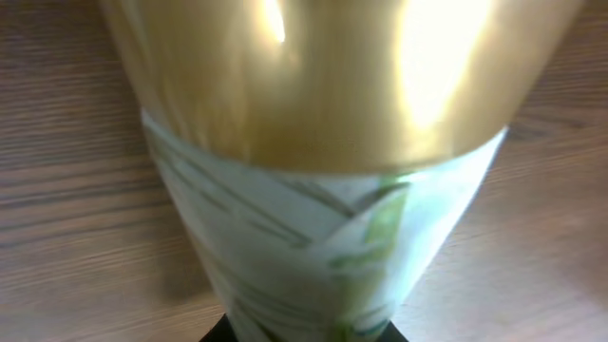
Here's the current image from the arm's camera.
Which is nearest the camera out of point (479,100) and point (449,318)? Reply in plain English.
Closer: point (479,100)
For this image, is point (124,246) less than 8 cm away from the camera?
Nope.
is point (568,158) more distant from the lens than point (129,188)
Yep.
